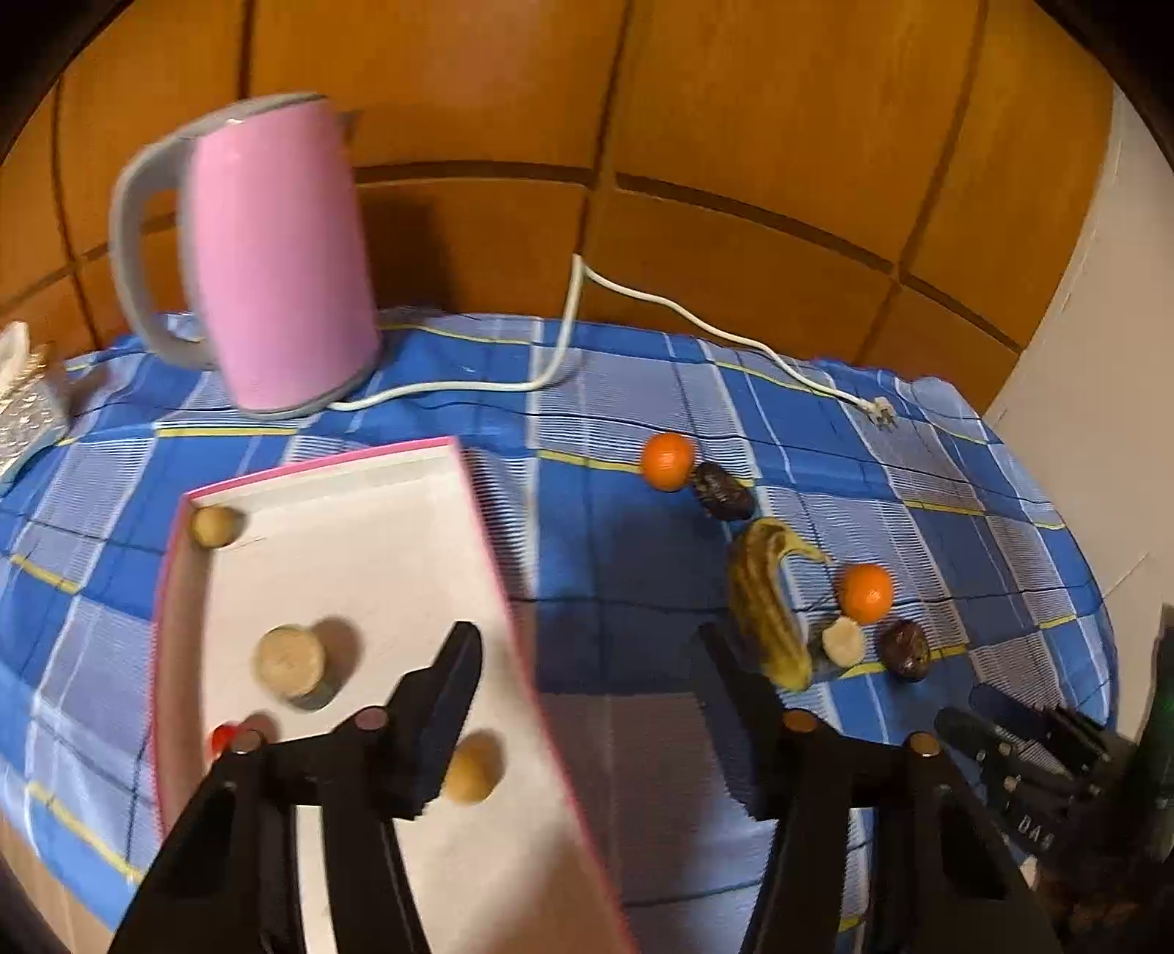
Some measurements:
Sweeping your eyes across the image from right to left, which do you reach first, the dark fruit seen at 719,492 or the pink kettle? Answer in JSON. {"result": "the dark fruit"}
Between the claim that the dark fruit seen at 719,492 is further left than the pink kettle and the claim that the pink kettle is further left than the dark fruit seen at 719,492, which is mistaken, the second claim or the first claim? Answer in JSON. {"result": "the first claim"}
